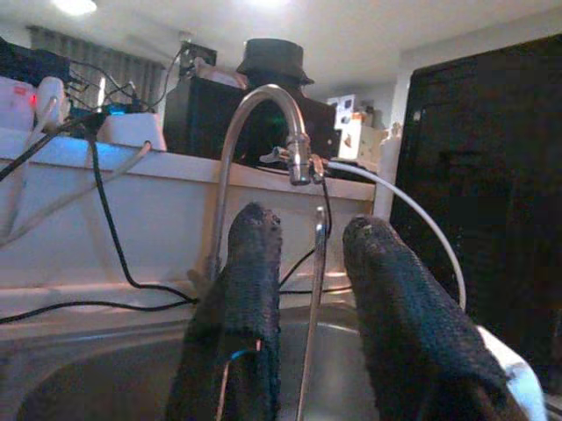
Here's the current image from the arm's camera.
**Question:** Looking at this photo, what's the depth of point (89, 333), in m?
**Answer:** roughly 0.428 m

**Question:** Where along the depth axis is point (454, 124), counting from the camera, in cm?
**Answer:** roughly 55.2 cm

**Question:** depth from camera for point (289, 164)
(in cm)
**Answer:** roughly 37.4 cm

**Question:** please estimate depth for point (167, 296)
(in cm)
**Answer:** roughly 53.0 cm

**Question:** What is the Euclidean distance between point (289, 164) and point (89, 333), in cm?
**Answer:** roughly 31.5 cm

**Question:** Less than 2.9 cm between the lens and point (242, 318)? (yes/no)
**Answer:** no

